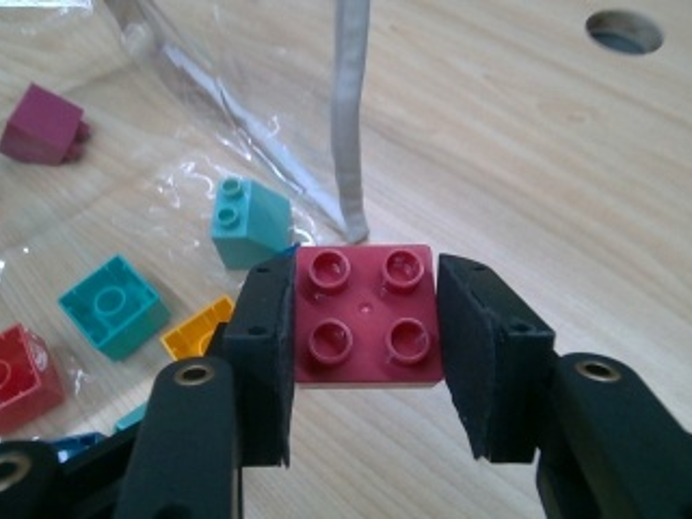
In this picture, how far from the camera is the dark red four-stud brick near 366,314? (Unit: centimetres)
10.8 centimetres
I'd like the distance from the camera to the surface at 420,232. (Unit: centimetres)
23.8 centimetres
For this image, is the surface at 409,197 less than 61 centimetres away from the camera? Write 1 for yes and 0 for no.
1
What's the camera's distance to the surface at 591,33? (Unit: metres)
0.327 metres
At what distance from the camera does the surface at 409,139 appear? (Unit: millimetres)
269 millimetres
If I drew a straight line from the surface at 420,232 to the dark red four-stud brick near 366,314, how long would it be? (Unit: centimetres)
13.6 centimetres
